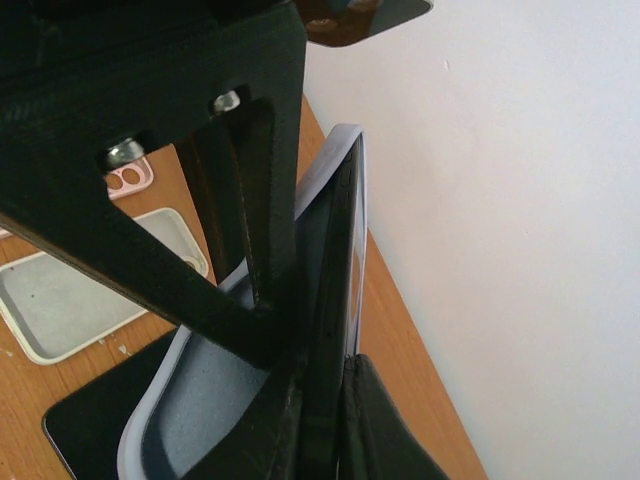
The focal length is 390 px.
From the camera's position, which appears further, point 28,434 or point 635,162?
point 635,162

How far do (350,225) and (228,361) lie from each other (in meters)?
0.051

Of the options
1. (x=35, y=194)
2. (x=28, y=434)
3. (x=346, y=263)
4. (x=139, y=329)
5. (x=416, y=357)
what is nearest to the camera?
(x=35, y=194)

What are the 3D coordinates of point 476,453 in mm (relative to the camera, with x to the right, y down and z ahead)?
(234, 321, 577)

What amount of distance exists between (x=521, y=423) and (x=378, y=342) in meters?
0.229

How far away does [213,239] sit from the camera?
0.112 meters

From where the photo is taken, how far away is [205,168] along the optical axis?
105 mm

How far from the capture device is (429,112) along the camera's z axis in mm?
472

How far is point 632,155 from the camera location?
0.366 m

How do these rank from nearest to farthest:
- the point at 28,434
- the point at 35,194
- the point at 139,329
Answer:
1. the point at 35,194
2. the point at 28,434
3. the point at 139,329

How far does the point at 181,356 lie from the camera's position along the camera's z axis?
0.097 metres

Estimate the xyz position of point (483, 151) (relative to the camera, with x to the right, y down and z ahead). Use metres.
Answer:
(0.188, -0.099, 0.447)

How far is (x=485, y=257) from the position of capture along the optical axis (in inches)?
19.08

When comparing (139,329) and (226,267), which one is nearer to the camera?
(226,267)

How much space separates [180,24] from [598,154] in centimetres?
43.9

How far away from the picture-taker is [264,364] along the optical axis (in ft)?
0.329

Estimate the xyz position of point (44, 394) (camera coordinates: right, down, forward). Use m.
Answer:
(-0.187, 0.106, 0.263)

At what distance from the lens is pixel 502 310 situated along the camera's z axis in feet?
1.613

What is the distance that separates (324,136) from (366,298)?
0.240 meters

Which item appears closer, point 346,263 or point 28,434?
point 346,263

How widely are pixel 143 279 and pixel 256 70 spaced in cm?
4.4

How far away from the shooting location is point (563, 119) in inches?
15.39
